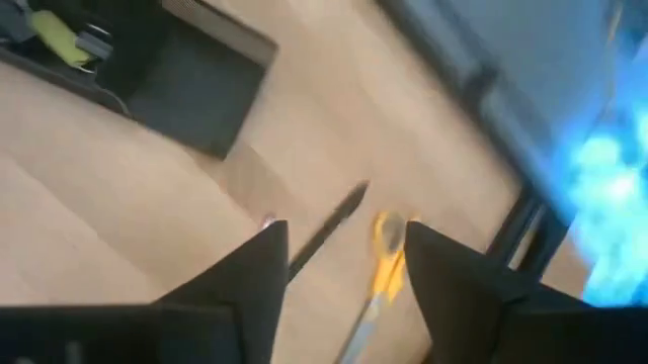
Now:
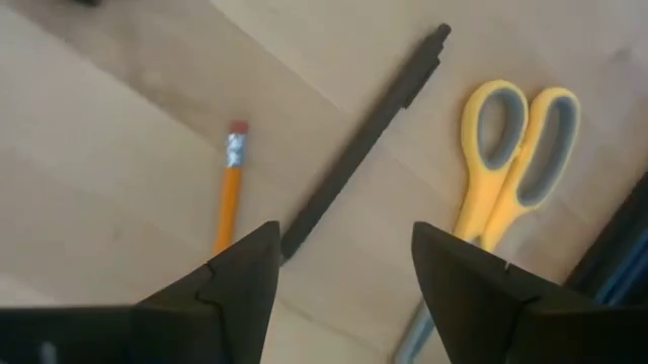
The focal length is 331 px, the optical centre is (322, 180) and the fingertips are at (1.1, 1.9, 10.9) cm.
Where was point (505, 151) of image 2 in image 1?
[397, 244]
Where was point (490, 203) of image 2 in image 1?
[389, 273]
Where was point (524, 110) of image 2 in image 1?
[405, 225]
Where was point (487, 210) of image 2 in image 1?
[385, 279]
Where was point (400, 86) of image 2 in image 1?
[344, 208]
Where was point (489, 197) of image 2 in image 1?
[388, 270]
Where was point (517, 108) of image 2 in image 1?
[402, 224]
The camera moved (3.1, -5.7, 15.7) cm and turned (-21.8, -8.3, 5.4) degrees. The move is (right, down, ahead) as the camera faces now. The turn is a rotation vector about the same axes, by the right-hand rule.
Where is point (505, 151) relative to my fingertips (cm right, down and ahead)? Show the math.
Same point in image 1: (397, 244)
Lens distortion: small
With the camera's turn undone = (397, 244) rotated by (21.8, 8.3, -5.4) degrees = (450, 106)
Disparity in x = 450 − 505 = -55 px
Pixels from centre = 450 − 322 = 128 px
Depth = (focal length × move right − pixels from centre × move ahead) ÷ disparity = (331 × 3.1 − 128 × 15.7) ÷ (-55) = (1026.1 − 2009.6) ÷ (-55) = -983.5 ÷ (-55) = 17.9 cm
Right of the camera = (x − centre x) × depth ÷ focal length = (505 − 322) × 17.9 ÷ 331 = 9.9 cm
Down from the camera = (y − centre y) × depth ÷ focal length = (151 − 180) × 17.9 ÷ 331 = -1.6 cm
From the fingertips = (right, down, depth) − fingertips = (9.9, -1.6, 17.9) − (1.1, 1.9, 10.9) = (8.8, -3.5, 7.0) cm
Would closing now pinch that exact spot? no
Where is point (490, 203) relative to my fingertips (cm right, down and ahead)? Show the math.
Same point in image 1: (389, 273)
Lens distortion: small
With the camera's turn undone = (389, 273) rotated by (21.8, 8.3, -5.4) degrees = (441, 137)
Disparity in y = 137 − 203 = -66 px
Pixels from centre = 137 − 180 = -43 px
Depth = (focal length × move down − pixels from centre × move ahead) ÷ disparity = (331 × (-5.7) − (-43) × 15.7) ÷ (-66) = (-1886.7 − (-675.1)) ÷ (-66) = -1211.6 ÷ (-66) = 18.4 cm
Right of the camera = (x − centre x) × depth ÷ focal length = (490 − 322) × 18.4 ÷ 331 = 9.3 cm
Down from the camera = (y − centre y) × depth ÷ focal length = (203 − 180) × 18.4 ÷ 331 = 1.3 cm
From the fingertips = (right, down, depth) − fingertips = (9.3, 1.3, 18.4) − (1.1, 1.9, 10.9) = (8.2, -0.6, 7.5) cm
Would closing now pinch that exact spot? no
